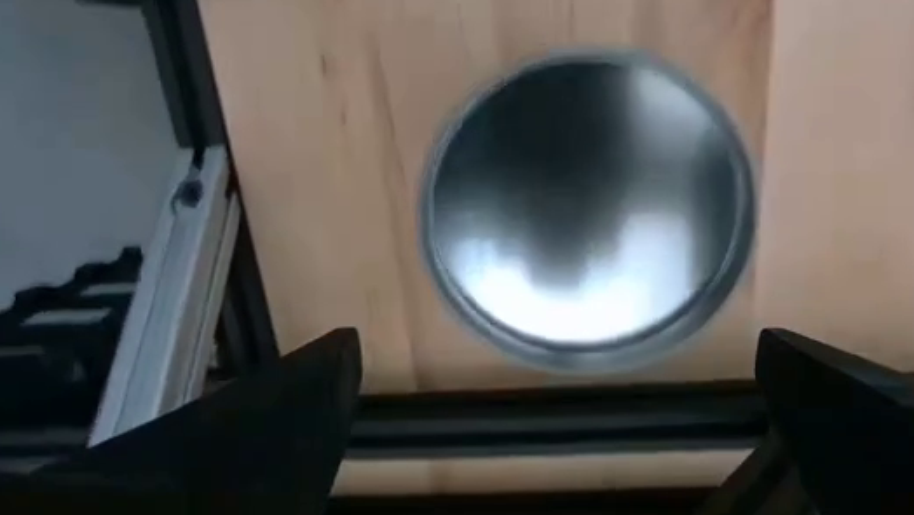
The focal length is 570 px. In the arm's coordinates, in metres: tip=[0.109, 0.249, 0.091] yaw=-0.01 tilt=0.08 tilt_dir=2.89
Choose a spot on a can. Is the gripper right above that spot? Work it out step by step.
Can: at (590, 210)
Spot straight below the gripper: (564, 212)
Error right in the image ~ 0.010 m
Error up in the image ~ 0.001 m
Image right, in the arm's axes = (cos(yaw), sin(yaw)) = (cos(-0.01), sin(-0.01)) = (1.000, -0.010)
Image up, in the arm's axes = (-sin(yaw), cos(yaw)) = (0.010, 1.000)
Move = error right * image right + error up * image up = 0.010 * (1.000, -0.010) + 0.001 * (0.010, 1.000) = (0.010, 0.001) m
Goal = tip + move = (0.109, 0.249) + (0.010, 0.001) = (0.119, 0.250) m
Distance to move = sqrt(0.010**2 + 0.001**2) = 0.010 m
Lined up (within 0.02 m)? 0.010 < 0.02, so yes
